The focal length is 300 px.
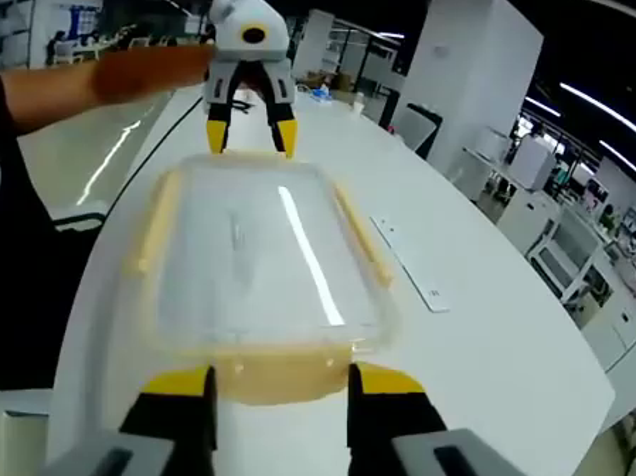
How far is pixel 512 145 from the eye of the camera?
2.33 m

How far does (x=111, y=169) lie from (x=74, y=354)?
237.3 cm

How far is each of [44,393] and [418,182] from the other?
1.24 metres

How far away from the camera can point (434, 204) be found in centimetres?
92.8

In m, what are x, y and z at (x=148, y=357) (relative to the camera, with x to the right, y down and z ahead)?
(-0.191, 0.140, 0.284)

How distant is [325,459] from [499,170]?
2.65 metres

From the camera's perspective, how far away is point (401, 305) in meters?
0.50

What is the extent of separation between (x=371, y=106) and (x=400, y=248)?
18.343ft

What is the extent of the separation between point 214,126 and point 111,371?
0.29 metres

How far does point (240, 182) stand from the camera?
0.818ft

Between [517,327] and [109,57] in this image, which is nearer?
[109,57]

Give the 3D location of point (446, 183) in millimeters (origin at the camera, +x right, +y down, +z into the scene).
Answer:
(561, -231, 1194)

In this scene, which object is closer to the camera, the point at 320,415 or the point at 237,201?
the point at 237,201

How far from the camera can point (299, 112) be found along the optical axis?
1.41m

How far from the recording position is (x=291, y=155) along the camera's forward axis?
0.947 ft

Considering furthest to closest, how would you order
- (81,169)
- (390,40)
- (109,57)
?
1. (390,40)
2. (81,169)
3. (109,57)

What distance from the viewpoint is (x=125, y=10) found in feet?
12.97

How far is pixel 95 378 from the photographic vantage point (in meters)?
0.23

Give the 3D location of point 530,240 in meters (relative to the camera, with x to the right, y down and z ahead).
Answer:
(1.676, 0.016, 1.907)

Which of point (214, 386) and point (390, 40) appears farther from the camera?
point (390, 40)

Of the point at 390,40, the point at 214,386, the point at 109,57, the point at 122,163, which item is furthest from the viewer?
the point at 390,40

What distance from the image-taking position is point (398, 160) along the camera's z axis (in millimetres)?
1211

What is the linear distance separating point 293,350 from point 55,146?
3319 millimetres
